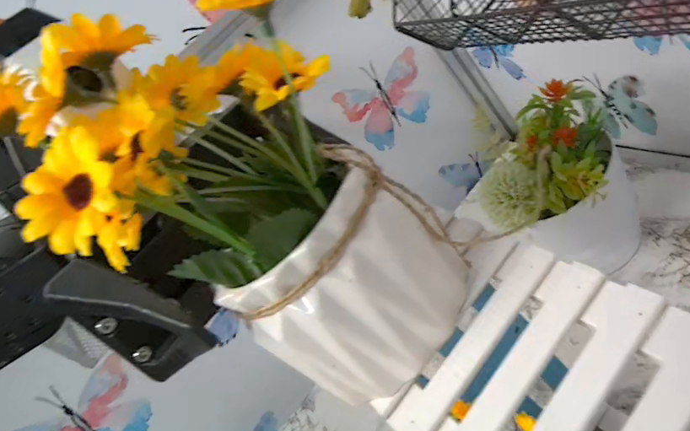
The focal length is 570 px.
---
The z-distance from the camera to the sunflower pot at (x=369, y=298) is 24.9 centimetres.
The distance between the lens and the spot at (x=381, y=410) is 27.1 centimetres.
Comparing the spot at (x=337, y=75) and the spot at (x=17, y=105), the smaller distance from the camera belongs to the spot at (x=17, y=105).
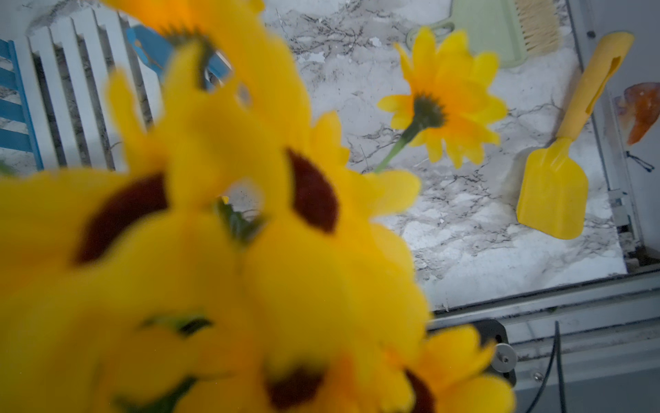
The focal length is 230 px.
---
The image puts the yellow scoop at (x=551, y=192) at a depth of 24.6 centimetres.
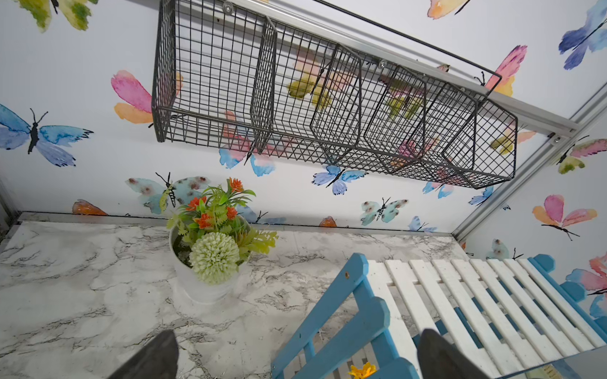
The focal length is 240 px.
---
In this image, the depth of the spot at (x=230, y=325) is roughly 40.2 centimetres.
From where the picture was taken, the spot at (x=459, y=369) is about 7.1 centimetres away.
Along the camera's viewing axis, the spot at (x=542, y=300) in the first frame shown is 23.8 centimetres out.
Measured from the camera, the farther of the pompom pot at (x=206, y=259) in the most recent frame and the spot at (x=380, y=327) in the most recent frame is the pompom pot at (x=206, y=259) in the most recent frame.
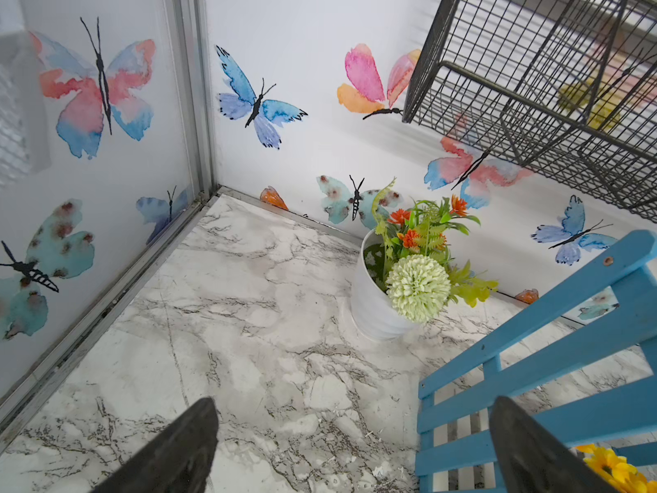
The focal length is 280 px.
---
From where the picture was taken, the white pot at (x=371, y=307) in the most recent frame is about 34.0 centimetres away.
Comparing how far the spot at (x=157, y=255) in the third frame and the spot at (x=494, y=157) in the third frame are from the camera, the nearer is the spot at (x=157, y=255) in the third frame.
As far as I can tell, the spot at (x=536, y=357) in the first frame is 21.8 centimetres from the camera.
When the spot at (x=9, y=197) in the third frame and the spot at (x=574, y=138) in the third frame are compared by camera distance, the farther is the spot at (x=574, y=138) in the third frame.
